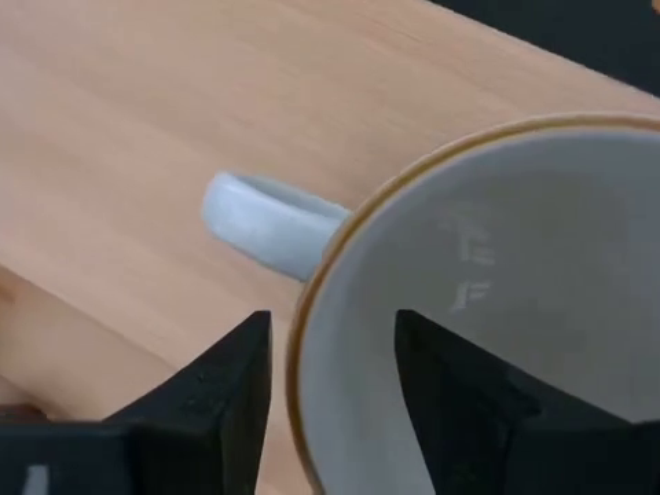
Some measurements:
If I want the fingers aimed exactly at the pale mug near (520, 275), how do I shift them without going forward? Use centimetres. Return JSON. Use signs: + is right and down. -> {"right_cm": 5.7, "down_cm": -0.1}
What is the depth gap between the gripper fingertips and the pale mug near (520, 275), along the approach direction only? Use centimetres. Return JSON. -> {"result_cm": 2.7}
